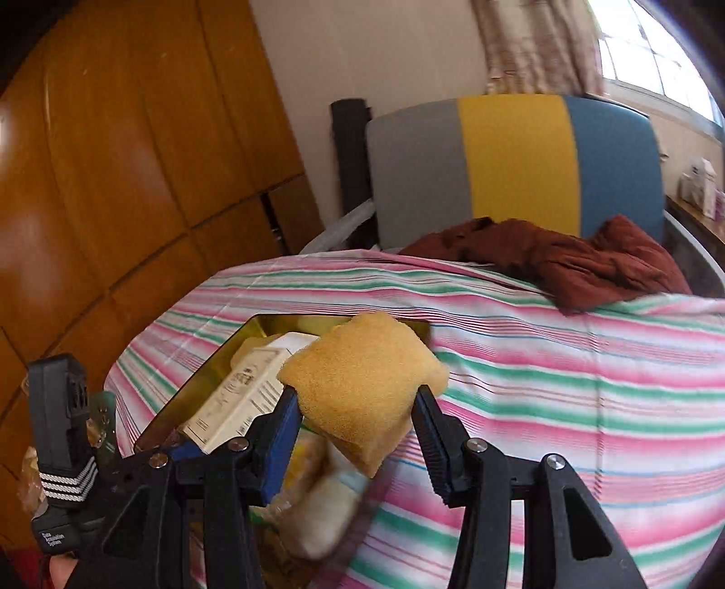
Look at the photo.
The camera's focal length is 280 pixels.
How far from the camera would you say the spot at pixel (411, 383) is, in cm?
about 11.6 centimetres

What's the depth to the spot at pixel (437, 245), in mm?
about 680 millimetres

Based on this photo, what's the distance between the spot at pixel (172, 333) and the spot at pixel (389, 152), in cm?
about 92.1 centimetres

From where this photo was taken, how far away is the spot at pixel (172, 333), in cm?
about 57.6 centimetres

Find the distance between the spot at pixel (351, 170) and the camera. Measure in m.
about 1.073 metres

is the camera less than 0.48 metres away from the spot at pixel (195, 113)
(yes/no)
no

